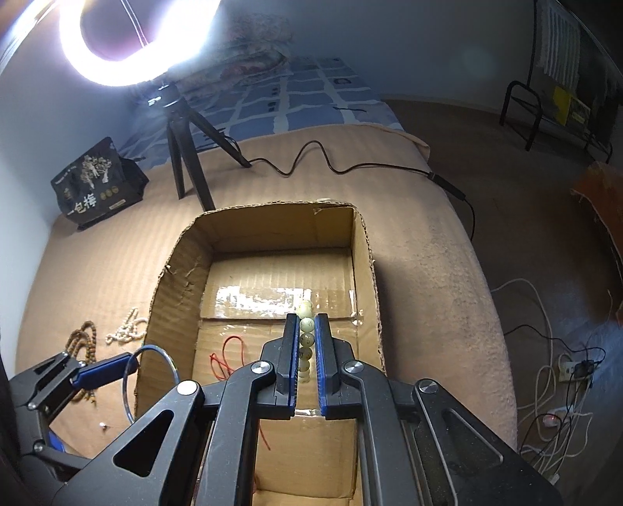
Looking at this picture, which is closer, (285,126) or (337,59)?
(285,126)

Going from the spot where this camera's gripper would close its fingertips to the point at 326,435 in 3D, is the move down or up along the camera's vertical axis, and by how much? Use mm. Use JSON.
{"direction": "down", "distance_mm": 104}

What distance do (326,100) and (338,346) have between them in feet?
2.134

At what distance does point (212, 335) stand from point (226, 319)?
23 mm

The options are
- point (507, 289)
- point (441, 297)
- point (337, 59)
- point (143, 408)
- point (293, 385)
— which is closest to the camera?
point (293, 385)

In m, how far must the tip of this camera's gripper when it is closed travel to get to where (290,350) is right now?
0.041

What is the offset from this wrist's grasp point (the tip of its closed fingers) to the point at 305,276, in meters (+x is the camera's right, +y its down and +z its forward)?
(-0.002, -0.020, 0.106)

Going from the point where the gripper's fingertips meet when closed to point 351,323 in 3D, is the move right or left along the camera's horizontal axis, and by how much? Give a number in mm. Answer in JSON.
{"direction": "right", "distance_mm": 39}

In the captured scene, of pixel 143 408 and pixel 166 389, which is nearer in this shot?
pixel 143 408

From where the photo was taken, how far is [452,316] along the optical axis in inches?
7.82

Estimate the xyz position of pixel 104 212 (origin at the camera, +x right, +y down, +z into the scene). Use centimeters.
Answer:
(-43.4, -10.0, 37.2)

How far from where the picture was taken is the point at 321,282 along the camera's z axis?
0.228 meters

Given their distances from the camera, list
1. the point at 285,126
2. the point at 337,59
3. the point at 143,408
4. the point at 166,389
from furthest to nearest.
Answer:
1. the point at 337,59
2. the point at 285,126
3. the point at 166,389
4. the point at 143,408

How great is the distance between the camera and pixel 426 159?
0.372m

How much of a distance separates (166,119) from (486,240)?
0.869 metres

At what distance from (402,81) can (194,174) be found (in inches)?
61.74

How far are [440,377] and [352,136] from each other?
0.394 meters

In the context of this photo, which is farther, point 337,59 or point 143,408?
point 337,59

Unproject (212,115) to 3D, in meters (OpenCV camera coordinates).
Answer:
(-0.299, -0.458, 0.624)

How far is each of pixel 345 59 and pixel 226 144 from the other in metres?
1.315

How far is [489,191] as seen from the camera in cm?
73.3

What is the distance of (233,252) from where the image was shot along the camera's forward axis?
0.857 feet

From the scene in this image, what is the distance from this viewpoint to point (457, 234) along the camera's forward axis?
0.829ft

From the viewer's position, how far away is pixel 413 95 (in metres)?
1.222

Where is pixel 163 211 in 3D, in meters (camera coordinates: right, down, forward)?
(-0.242, -0.080, 0.351)

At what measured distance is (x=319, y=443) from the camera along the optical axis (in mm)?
149

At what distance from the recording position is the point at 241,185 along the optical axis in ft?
1.145
